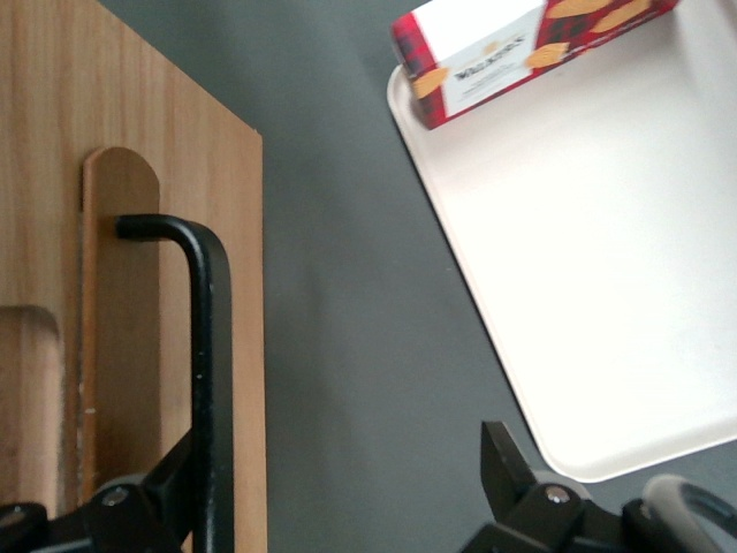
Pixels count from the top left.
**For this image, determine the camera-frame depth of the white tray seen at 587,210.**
About 361mm from the camera.

